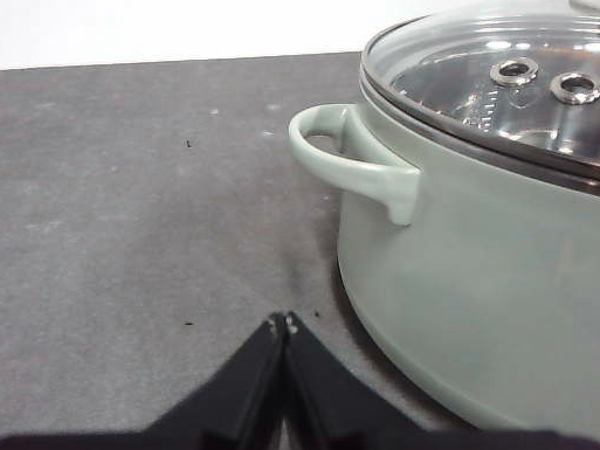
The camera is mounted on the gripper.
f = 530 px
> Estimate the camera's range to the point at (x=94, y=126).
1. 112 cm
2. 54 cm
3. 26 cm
2
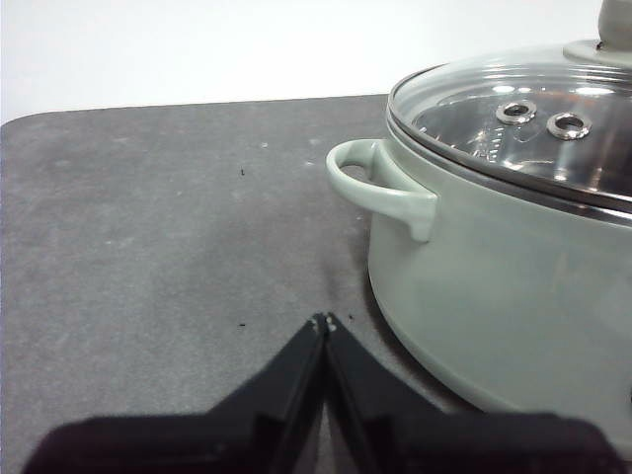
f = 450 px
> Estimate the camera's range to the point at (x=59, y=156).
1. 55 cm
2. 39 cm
1
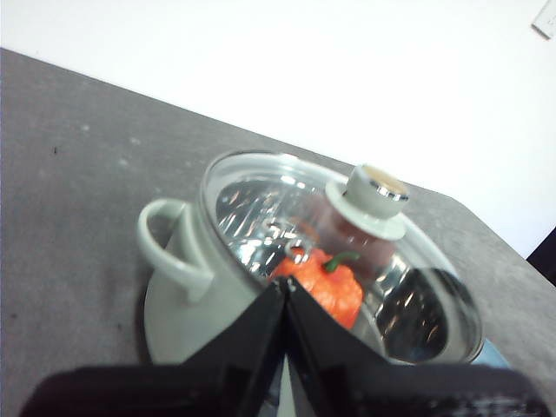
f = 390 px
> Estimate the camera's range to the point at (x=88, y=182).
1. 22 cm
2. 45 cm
2
